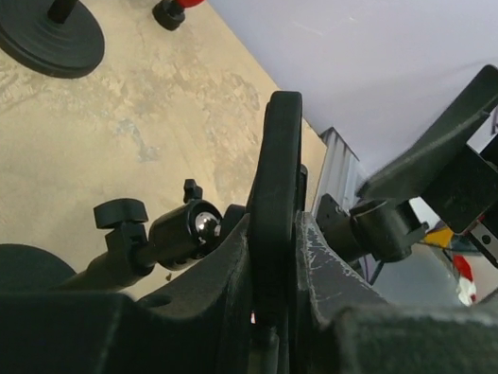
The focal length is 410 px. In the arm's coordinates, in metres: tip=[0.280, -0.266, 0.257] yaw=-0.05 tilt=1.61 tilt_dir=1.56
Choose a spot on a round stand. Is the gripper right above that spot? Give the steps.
Round stand: pixel (58, 48)
Going straight down, the gripper lands at: (10, 372)
Gap right in the image ≈ -0.093 m, after correcting for the viewing angle (in raw pixels, the point is right of the landing spot)
Gap up in the image ≈ 0.260 m
Image right, in the arm's axes = (cos(yaw), sin(yaw)) = (cos(-0.05), sin(-0.05)) = (0.999, -0.050)
Image up, in the arm's axes = (-sin(yaw), cos(yaw)) = (0.050, 0.999)
Move = gap right * image right + gap up * image up = -0.093 * (0.999, -0.050) + 0.260 * (0.050, 0.999) = (-0.080, 0.264) m
Target = tip + move = (0.280, -0.266) + (-0.080, 0.264) = (0.200, -0.002) m
Distance to move = sqrt((-0.080)^2 + 0.264^2) = 0.276 m
Lined up (within 0.02 m)? 0.276 >= 0.02, so no
